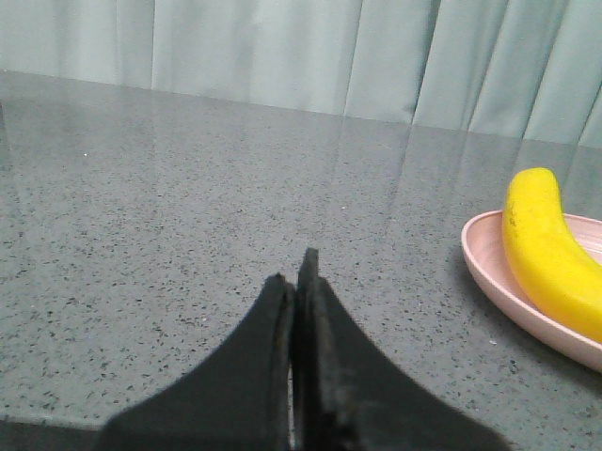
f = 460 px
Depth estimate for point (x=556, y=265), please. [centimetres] 27.1 cm
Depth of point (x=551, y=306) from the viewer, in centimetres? 26.2 cm
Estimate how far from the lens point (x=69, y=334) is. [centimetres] 22.2 cm
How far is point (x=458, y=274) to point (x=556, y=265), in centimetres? 6.5 cm
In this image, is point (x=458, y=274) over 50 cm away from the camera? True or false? false
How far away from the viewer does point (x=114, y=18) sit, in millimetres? 721 mm
